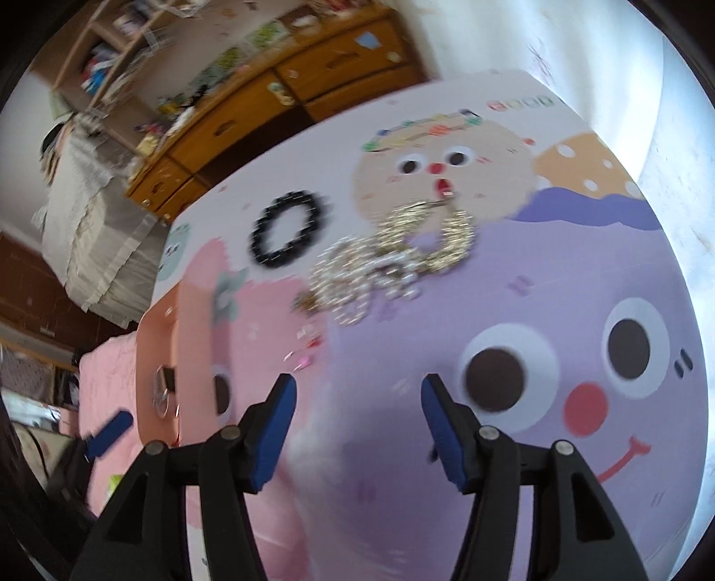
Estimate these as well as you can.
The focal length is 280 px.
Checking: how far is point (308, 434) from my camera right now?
19.0 cm

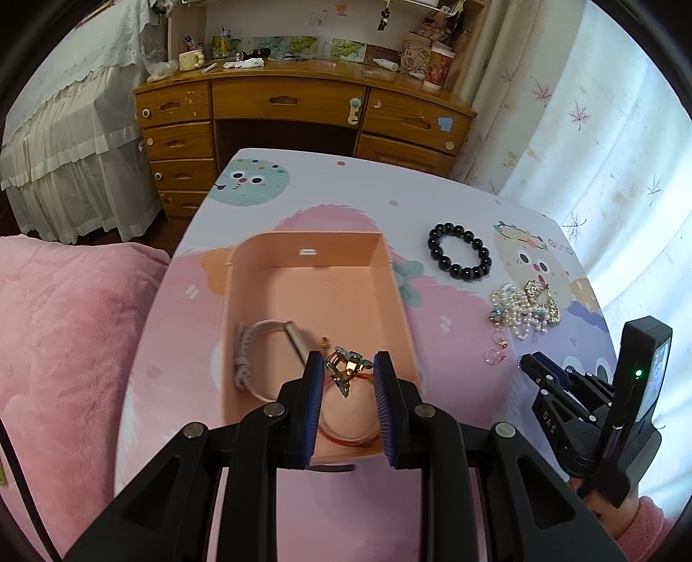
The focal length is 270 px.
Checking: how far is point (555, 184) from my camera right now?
43.3 cm

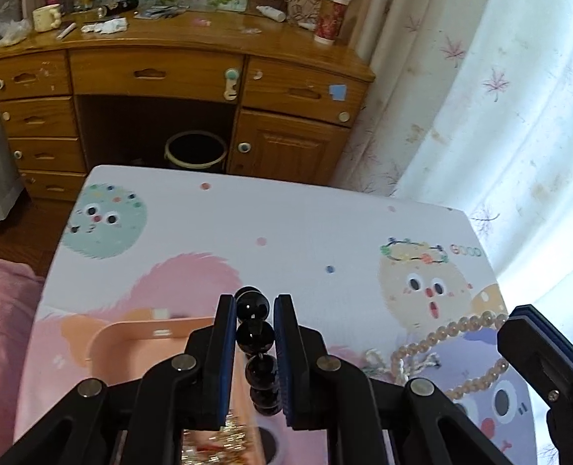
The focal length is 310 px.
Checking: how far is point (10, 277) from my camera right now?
38.4 cm

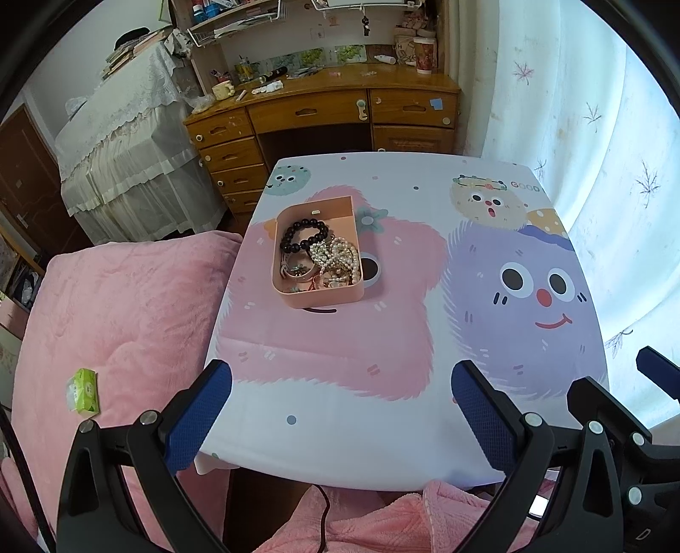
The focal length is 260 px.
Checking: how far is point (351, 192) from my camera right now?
50.5 cm

